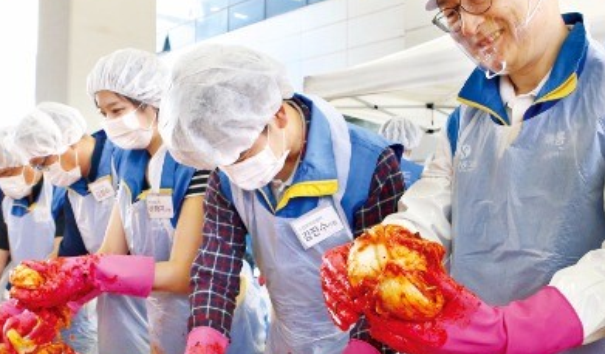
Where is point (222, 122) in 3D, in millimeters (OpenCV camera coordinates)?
(-204, -137, 1601)

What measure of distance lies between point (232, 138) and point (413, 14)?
5744 millimetres

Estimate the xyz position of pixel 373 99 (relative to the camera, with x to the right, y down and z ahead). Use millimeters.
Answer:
(658, -721, 5966)

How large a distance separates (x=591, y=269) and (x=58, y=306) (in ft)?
5.89

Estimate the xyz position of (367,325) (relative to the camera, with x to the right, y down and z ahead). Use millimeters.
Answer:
(160, 368, 1610)

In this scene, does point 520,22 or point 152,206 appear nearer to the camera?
point 520,22

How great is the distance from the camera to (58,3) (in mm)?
4359

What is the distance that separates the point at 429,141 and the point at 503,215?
6841 mm

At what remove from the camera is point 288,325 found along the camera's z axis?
1.87m

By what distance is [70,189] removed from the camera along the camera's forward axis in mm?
2909

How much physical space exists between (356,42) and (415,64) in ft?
16.8

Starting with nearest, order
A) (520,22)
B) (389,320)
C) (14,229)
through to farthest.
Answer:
(389,320)
(520,22)
(14,229)

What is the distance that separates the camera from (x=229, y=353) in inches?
89.5

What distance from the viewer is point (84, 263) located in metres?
2.11

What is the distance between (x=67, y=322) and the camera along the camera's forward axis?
7.59 feet

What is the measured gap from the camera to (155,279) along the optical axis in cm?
215

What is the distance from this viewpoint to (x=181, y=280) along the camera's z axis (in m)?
2.15

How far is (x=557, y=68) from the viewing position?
1.32m

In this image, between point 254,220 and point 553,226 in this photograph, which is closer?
point 553,226

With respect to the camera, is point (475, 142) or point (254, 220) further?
point (254, 220)

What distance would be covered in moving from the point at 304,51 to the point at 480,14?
8.71m

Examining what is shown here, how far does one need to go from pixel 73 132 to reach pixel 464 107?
2.00 m

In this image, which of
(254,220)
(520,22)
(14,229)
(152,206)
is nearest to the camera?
(520,22)
